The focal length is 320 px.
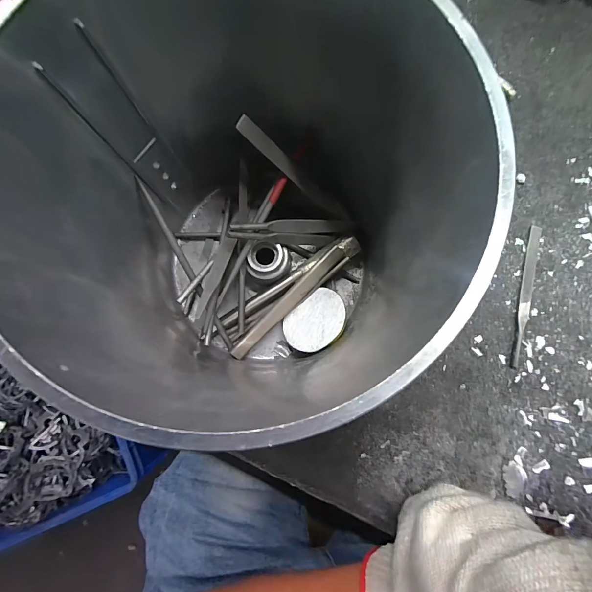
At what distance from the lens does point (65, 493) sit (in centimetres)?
69.9

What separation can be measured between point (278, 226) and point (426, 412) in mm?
189

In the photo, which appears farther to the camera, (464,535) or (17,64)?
(464,535)

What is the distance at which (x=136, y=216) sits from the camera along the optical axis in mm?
206

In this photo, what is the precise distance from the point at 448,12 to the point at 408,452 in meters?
0.267

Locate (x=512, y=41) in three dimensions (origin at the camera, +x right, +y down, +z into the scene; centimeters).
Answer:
(20.5, -24.2, 30.4)

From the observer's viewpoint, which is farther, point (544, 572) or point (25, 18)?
point (544, 572)

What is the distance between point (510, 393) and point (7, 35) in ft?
1.165

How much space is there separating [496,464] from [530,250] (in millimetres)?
180

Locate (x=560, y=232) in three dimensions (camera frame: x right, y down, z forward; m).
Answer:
(0.231, -0.056, 0.279)

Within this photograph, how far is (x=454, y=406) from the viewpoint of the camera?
26.0 centimetres

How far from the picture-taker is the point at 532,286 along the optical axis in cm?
27.0

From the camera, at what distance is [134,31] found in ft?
0.452

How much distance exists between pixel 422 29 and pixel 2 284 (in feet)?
0.561

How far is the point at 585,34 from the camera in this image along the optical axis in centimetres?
30.4

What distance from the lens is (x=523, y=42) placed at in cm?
30.3

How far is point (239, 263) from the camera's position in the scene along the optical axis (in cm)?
22.7

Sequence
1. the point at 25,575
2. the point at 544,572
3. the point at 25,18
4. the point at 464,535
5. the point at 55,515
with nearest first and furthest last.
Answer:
1. the point at 25,18
2. the point at 544,572
3. the point at 464,535
4. the point at 55,515
5. the point at 25,575

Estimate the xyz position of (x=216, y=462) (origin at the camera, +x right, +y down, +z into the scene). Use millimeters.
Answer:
(-90, 190, 365)

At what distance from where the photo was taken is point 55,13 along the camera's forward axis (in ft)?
0.382

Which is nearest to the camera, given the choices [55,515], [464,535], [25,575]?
[464,535]

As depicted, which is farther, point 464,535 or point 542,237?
point 542,237

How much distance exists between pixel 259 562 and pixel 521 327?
35.2 cm
